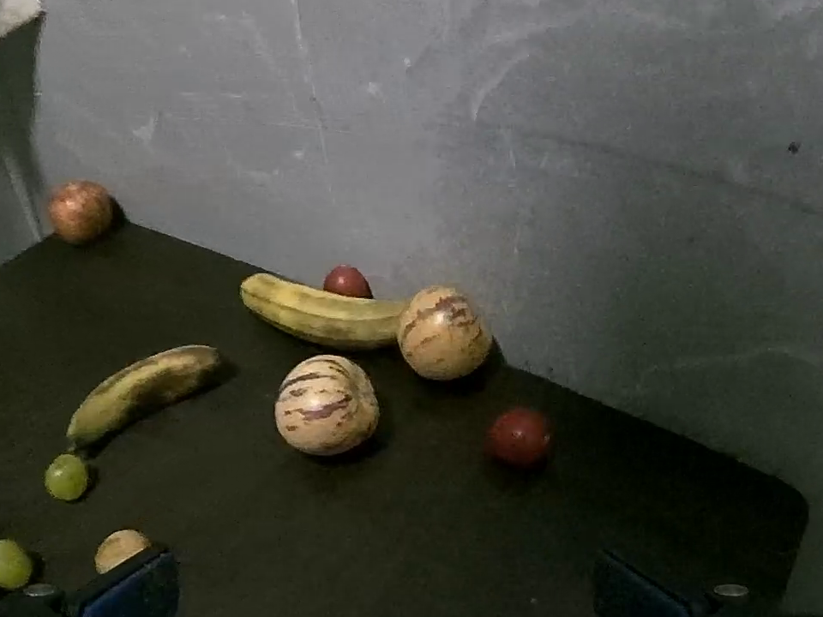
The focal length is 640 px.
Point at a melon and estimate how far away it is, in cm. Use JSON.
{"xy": [328, 404], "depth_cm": 30.3}
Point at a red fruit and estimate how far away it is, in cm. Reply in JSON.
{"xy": [518, 436], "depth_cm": 30.3}
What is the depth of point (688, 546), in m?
0.277
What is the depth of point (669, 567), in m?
0.270
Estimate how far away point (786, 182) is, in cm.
21.3
